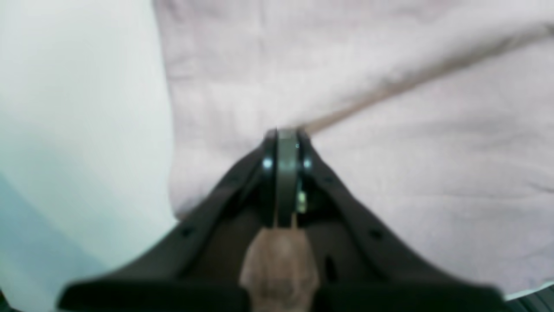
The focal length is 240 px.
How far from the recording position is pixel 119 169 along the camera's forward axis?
0.149 meters

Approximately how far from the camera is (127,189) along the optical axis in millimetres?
153

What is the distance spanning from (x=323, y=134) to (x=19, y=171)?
198mm

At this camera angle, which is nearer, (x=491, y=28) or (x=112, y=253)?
(x=491, y=28)

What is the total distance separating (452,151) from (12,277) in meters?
0.328

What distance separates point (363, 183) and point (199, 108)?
0.359ft

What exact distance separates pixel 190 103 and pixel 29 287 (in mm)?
200

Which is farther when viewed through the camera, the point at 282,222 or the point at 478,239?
the point at 478,239

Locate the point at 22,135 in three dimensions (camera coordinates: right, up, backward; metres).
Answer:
(-0.162, 0.014, -0.144)

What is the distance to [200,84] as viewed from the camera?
5.25 inches

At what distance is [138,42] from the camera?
12.8 centimetres

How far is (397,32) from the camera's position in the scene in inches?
4.87

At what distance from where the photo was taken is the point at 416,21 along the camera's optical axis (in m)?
0.122

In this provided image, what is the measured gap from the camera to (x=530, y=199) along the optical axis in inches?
5.85

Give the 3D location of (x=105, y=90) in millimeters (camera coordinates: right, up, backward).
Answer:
(-102, 39, -135)

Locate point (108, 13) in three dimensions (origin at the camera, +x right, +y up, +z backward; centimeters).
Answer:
(-9.2, 7.7, -12.4)

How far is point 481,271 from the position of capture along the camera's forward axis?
0.167 m

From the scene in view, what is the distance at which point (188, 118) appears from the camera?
139mm

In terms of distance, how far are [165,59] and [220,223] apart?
10.5 cm
